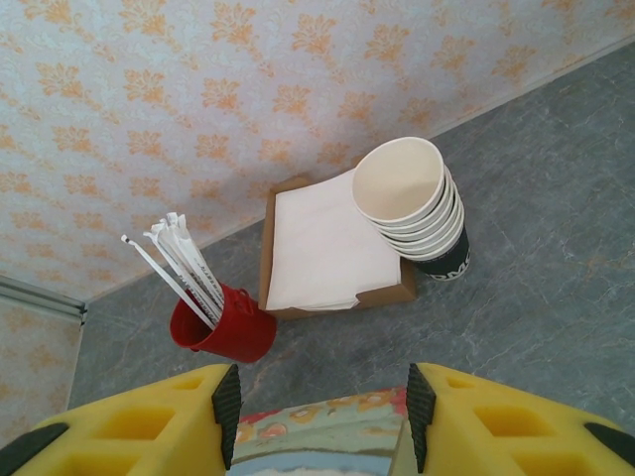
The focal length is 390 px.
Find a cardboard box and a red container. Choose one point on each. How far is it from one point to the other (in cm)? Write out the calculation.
Cardboard box: pixel (404, 292), depth ≈ 46.8 cm
Red container: pixel (243, 336), depth ≈ 52.4 cm
Offset across the image ≈ 21.6 cm
Depth offset = 52.4 − 46.8 = 5.6 cm
Distance = √(offset across the image² + depth offset²) = √(21.6² + 5.6²) = 22.3 cm
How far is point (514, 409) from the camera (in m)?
0.070
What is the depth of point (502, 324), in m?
0.427
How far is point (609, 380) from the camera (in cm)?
36.2
